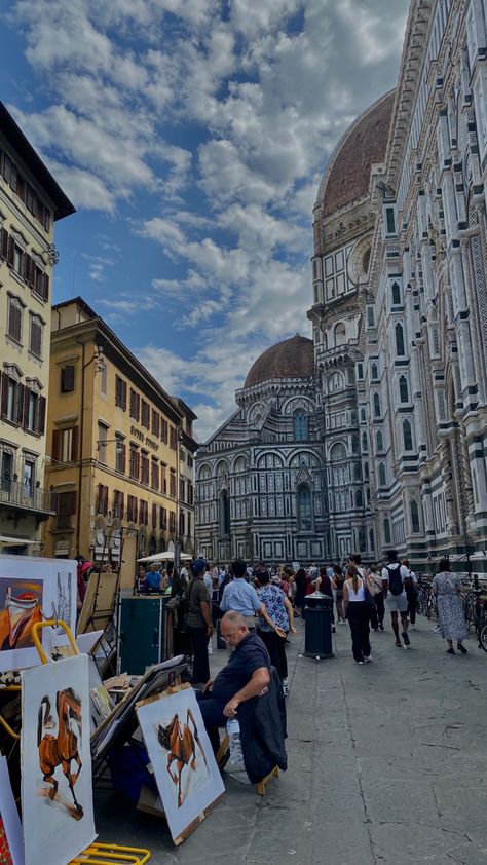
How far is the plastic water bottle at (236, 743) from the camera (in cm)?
525.4
